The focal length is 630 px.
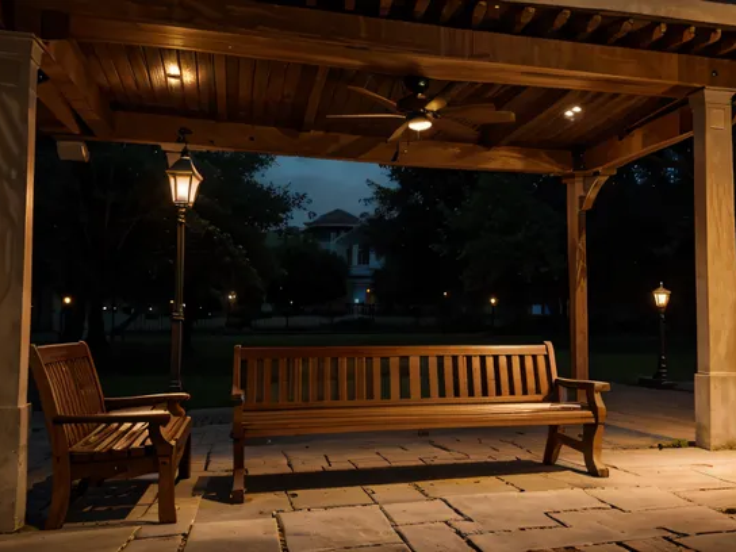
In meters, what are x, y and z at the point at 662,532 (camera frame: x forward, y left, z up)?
(3.57, -1.65, -1.44)

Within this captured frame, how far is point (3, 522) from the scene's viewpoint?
379 cm

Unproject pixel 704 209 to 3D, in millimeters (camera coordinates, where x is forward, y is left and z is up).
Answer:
(6053, -3196, 637)

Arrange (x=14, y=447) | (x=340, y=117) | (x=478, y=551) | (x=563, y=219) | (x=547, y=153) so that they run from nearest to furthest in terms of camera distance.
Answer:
(x=478, y=551) < (x=14, y=447) < (x=340, y=117) < (x=547, y=153) < (x=563, y=219)

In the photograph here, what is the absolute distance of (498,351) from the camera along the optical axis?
17.8ft

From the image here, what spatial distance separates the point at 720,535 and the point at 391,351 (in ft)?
8.38

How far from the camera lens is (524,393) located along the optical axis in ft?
18.1

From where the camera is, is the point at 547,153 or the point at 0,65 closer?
the point at 0,65

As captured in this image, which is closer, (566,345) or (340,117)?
(340,117)

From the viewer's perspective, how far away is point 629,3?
4989 millimetres

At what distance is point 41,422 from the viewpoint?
8457 mm

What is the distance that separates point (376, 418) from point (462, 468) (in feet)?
4.10

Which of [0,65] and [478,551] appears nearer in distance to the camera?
[478,551]

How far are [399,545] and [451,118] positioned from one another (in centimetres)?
414

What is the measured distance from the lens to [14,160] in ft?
13.5

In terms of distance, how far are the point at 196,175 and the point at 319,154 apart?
5.36 feet

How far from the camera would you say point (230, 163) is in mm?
19594

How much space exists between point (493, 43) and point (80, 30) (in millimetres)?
3132

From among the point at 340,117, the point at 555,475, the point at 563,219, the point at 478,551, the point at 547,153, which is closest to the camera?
the point at 478,551

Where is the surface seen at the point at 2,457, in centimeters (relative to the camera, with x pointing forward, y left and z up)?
(386, 226, -112)

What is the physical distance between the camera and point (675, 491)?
4416mm

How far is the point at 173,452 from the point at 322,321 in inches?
1635

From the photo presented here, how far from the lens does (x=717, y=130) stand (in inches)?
237
